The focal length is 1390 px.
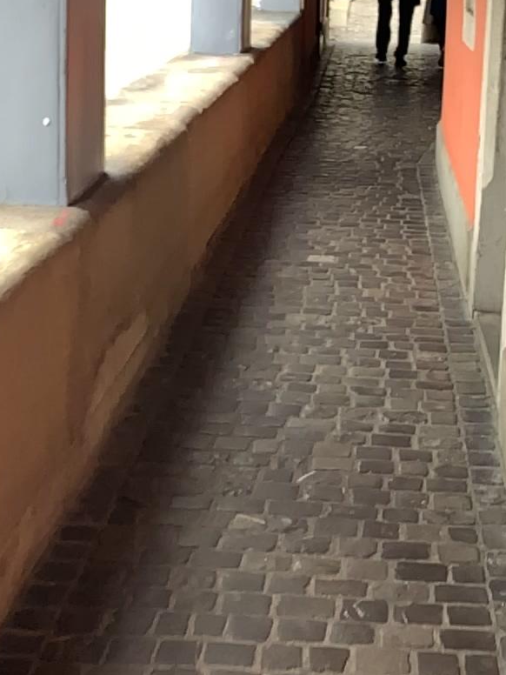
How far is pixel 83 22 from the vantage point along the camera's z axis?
3592mm

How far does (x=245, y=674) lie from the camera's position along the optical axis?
2610 mm

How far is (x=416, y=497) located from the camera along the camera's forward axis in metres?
3.39

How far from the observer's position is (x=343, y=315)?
4879mm

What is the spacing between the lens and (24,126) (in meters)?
3.44

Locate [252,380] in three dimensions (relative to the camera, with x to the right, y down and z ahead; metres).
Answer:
(0.00, 0.13, 4.20)

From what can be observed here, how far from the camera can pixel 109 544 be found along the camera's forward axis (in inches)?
123

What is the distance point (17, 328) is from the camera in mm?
2861

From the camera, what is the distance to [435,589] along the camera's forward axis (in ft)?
9.62

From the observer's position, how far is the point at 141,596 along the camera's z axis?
9.50 feet
